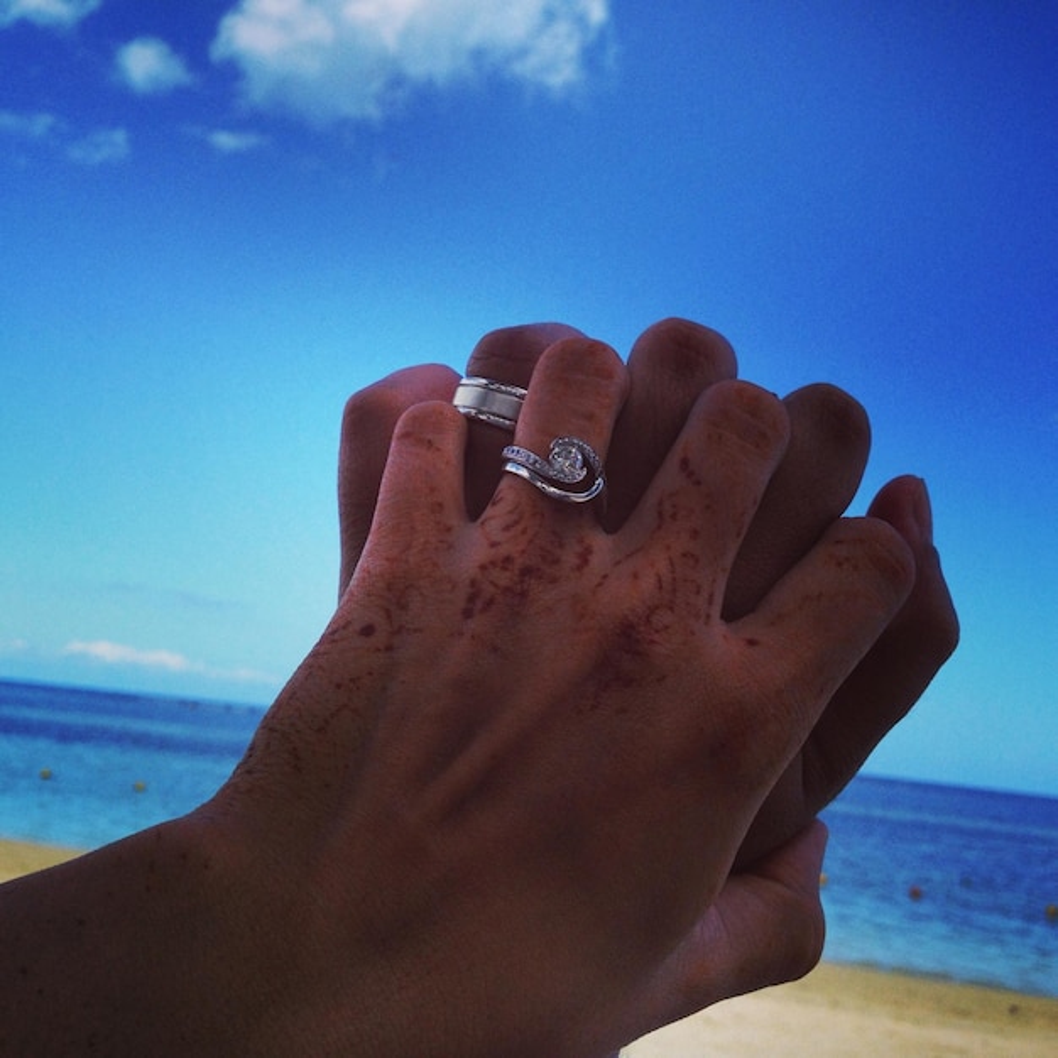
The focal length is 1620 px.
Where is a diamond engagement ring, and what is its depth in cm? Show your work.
Pixel: (560, 469)
Opposite edges: (504, 458), (605, 479)
Span in pixels = √((605 − 504)² + (479 − 458)²) = 103 px
Physical span ≈ 1.8 cm
Depth = focal length × physical span ÷ span in pixels = 1620 × 1.8 ÷ 103 = 28.3 cm
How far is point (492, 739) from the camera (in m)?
0.261
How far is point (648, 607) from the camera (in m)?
0.269
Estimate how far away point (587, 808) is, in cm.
25.2
